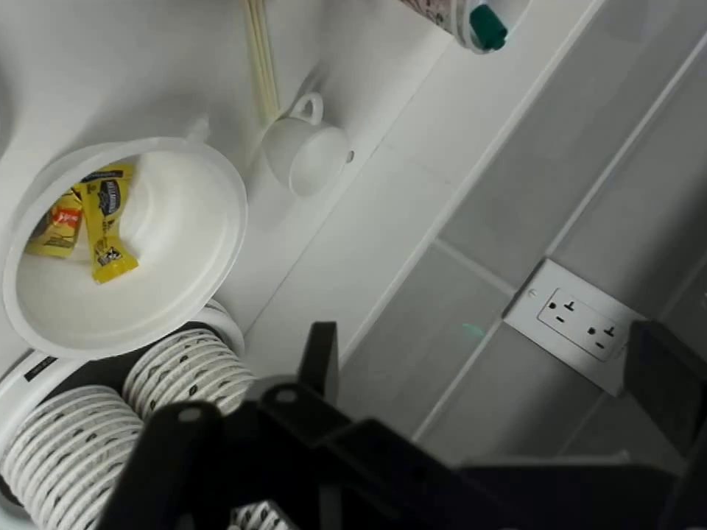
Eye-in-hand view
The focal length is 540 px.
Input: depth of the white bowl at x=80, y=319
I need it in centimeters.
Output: 35.0
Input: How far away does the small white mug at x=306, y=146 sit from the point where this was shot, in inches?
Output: 16.5
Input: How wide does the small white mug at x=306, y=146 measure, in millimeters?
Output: 59
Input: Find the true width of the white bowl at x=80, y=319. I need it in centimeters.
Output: 15.0
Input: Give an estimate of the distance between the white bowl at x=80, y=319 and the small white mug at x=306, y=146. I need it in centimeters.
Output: 19.9
